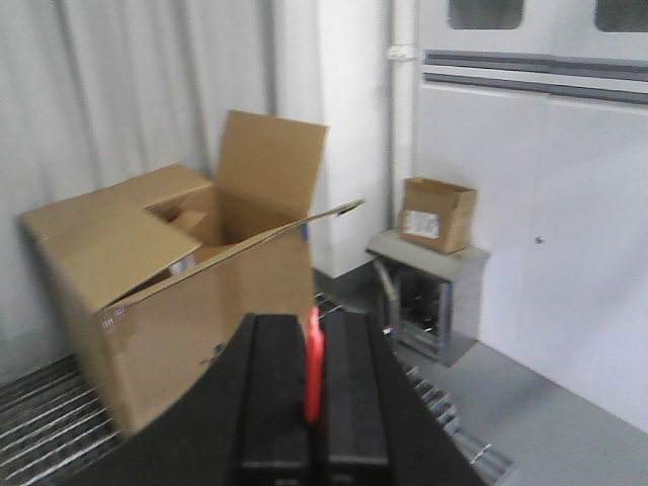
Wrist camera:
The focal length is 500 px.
The spot at <271, 442>: more than 10 centimetres from the lens or not? (Y/N)
N.

Tell me the distance from the viewpoint to the spot at <134, 212>. (in centimetres)
123 centimetres.

depth from camera for the spot at <45, 96>
(in centimetres)
133 centimetres.

i need the depth for the spot at <471, 236>
(in centimetres)
163 centimetres.

What distance is the spot at <76, 349> from the camera at, in centimetres?
138 centimetres.

